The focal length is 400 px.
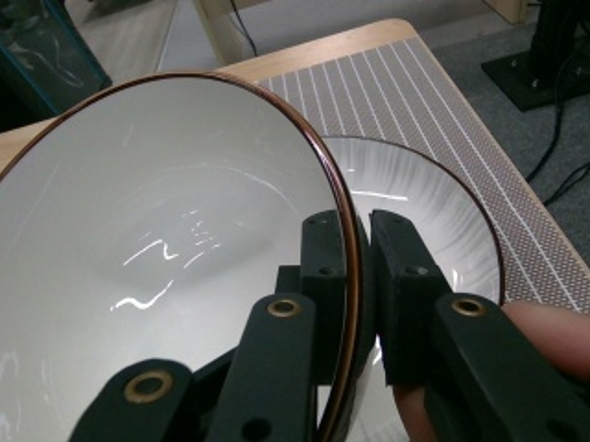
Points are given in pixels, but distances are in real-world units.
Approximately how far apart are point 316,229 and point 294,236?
63 mm

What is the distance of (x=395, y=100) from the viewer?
307 mm

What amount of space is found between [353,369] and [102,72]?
7.020 feet

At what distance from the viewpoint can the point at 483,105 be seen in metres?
1.264

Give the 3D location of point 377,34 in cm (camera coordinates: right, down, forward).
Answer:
(8.0, -18.2, 38.4)

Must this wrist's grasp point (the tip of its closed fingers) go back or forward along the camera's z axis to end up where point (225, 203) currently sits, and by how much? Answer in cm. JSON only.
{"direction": "forward", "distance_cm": 6.0}

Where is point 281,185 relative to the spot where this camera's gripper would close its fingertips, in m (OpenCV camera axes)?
(-0.021, -0.022, 0.042)

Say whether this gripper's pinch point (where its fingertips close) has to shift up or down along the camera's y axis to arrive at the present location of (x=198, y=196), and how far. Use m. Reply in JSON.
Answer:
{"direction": "up", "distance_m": 0.019}

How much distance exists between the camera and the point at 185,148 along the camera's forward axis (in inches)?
6.65

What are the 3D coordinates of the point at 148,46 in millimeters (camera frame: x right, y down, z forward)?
(-851, -1017, 2386)

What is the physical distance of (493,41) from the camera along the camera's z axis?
1484 mm

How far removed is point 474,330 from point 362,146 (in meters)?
0.185

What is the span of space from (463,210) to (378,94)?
16.0cm

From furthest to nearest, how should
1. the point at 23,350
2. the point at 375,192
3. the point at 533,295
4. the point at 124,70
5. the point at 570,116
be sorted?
1. the point at 124,70
2. the point at 570,116
3. the point at 375,192
4. the point at 533,295
5. the point at 23,350

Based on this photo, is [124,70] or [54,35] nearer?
[54,35]

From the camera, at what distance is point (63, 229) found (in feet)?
0.579

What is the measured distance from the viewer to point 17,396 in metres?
0.148

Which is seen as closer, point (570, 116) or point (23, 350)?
point (23, 350)

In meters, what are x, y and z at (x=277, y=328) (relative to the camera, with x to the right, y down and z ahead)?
(-0.003, 0.018, 0.067)

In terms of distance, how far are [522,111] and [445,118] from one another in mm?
1129

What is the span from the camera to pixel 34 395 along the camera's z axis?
15.2 centimetres

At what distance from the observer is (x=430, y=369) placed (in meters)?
0.076

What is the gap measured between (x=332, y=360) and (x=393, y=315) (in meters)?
0.015

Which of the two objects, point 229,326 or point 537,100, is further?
point 537,100

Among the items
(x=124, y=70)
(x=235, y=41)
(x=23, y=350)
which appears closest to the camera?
(x=23, y=350)

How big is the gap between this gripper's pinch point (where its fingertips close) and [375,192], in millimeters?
129

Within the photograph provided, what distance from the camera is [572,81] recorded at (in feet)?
3.900
